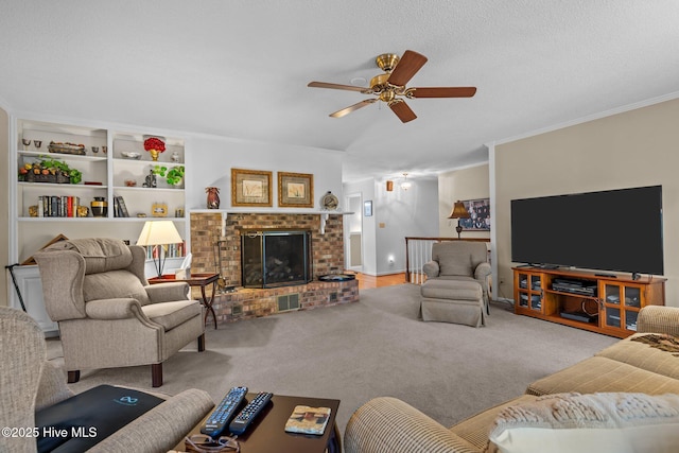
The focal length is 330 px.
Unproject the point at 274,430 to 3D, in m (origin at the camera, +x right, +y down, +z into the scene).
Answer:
(-0.21, 0.66, 1.05)

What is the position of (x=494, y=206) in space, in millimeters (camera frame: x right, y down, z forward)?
(2252, -292, 4750)

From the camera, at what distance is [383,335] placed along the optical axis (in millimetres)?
3326

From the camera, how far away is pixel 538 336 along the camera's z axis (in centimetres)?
325

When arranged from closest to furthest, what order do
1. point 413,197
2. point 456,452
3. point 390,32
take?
point 456,452
point 390,32
point 413,197

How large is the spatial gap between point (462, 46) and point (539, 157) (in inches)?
104

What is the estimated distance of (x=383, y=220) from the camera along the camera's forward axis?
25.3 ft

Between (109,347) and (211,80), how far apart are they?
7.09 feet

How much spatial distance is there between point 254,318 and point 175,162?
2232 mm

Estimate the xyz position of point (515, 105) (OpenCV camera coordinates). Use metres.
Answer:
(1.78, -1.23, 3.33)

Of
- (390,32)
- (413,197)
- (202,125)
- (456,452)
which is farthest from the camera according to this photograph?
(413,197)

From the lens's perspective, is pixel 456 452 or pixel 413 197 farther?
pixel 413 197

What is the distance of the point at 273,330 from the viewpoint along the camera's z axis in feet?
11.8

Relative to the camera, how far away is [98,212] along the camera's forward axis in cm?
374

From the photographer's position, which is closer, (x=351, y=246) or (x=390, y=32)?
(x=390, y=32)

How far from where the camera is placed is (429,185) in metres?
8.44

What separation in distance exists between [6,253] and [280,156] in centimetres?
316

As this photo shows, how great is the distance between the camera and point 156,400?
1257 millimetres

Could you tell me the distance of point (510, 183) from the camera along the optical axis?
4520 millimetres

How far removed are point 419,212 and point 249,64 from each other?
6.54m

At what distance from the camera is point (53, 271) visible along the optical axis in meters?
2.25

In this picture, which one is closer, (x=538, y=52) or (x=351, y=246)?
(x=538, y=52)

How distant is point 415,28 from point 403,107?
2.08 feet
